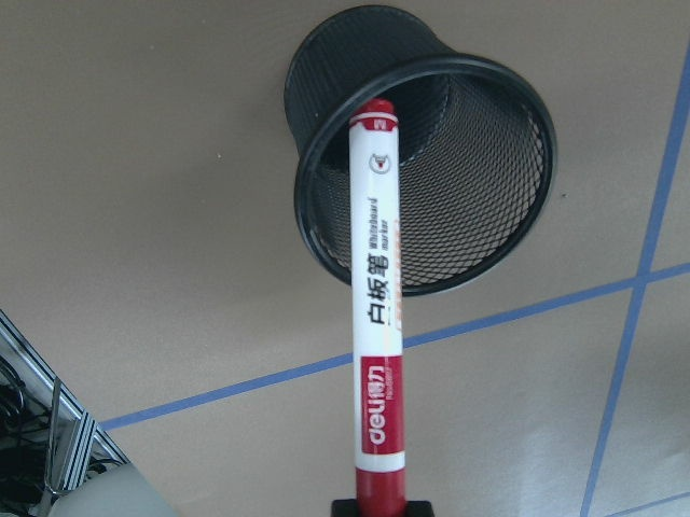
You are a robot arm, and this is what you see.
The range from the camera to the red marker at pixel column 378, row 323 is 14 cm.
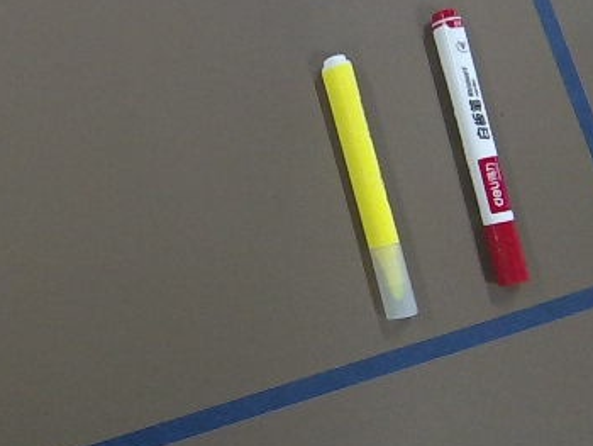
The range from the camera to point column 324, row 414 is 39 cm.
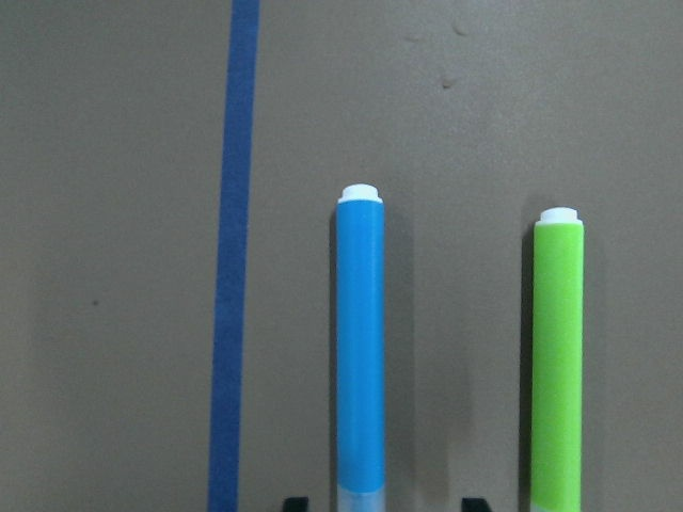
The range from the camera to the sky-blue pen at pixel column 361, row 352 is 16 cm.
